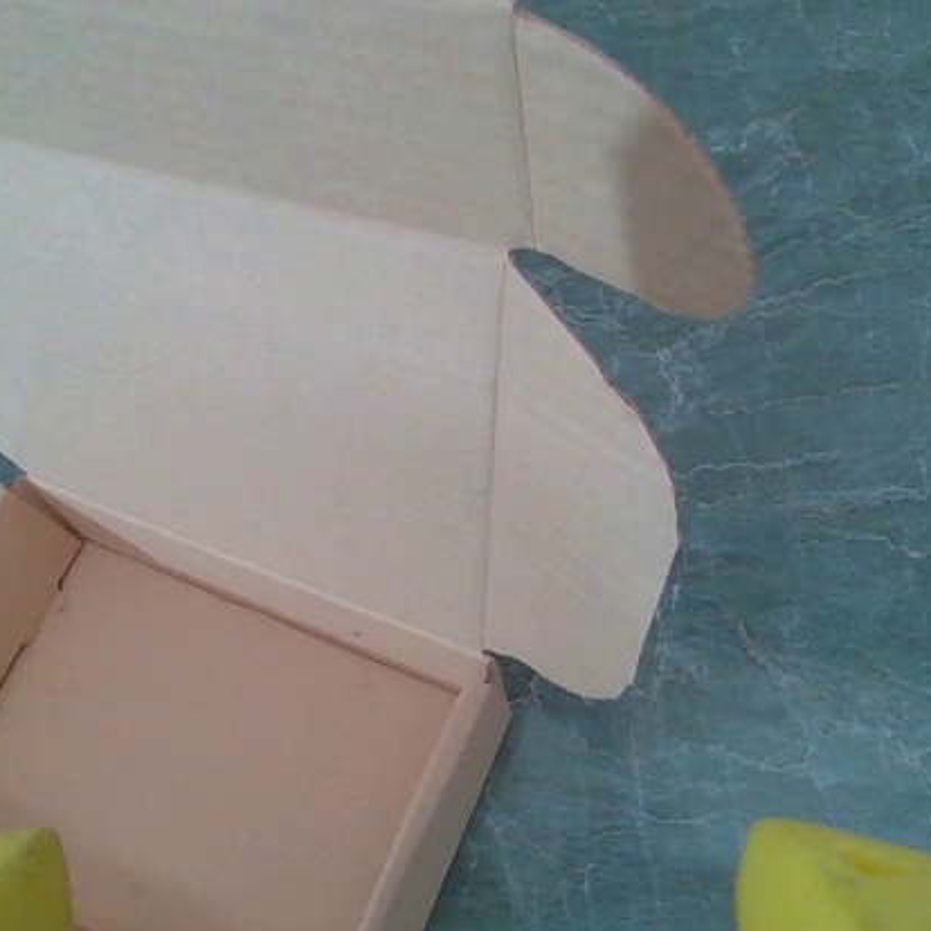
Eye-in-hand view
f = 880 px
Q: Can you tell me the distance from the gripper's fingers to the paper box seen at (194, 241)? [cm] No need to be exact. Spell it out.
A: Eleven centimetres
